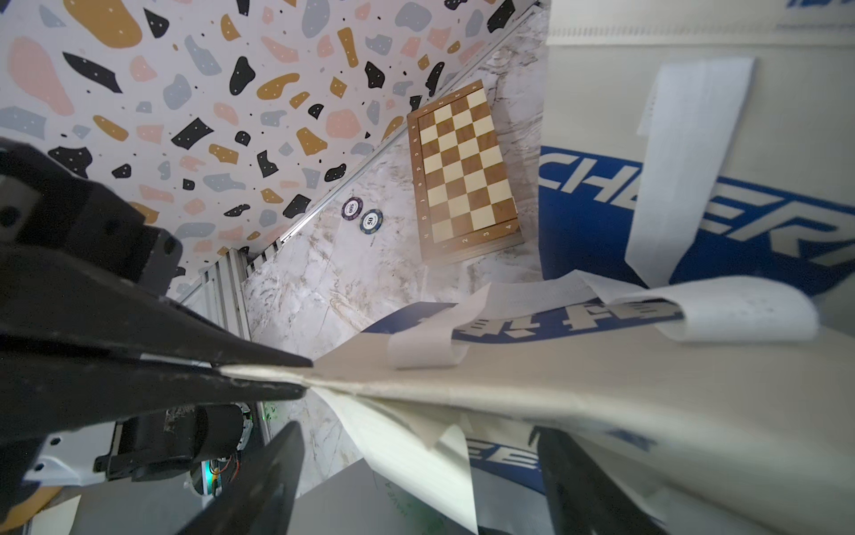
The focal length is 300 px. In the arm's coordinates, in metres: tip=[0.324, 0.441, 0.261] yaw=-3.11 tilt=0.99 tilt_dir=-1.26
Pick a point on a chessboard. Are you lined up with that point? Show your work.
Chessboard: pixel (466, 166)
Going straight down, the gripper lands at: (519, 432)
Error right in the picture ≈ -0.021 m
Error up in the picture ≈ 0.282 m
Picture right, in the arm's axes = (cos(yaw), sin(yaw)) = (cos(-3.11), sin(-3.11)) = (-1.000, -0.032)
Picture up, in the arm's axes = (-sin(yaw), cos(yaw)) = (0.032, -1.000)
Move = error right · picture right + error up · picture up = -0.021 · (-1.000, -0.032) + 0.282 · (0.032, -1.000) = (0.030, -0.281) m
Goal = tip + move = (0.324, 0.441) + (0.030, -0.281) = (0.354, 0.160) m
Length of the move = √(0.030² + (-0.281)²) = 0.283 m
Lined up (within 0.02 m)? 0.283 ≥ 0.02, so no
